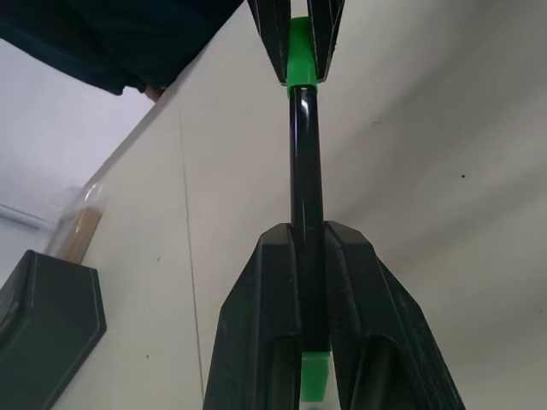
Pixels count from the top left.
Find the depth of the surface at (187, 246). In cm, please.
33.9
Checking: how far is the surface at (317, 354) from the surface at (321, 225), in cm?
3.3
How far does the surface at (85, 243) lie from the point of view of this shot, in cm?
52.2
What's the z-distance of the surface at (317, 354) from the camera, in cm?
8.1
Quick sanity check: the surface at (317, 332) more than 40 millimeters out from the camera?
yes
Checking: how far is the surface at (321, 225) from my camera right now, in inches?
3.6
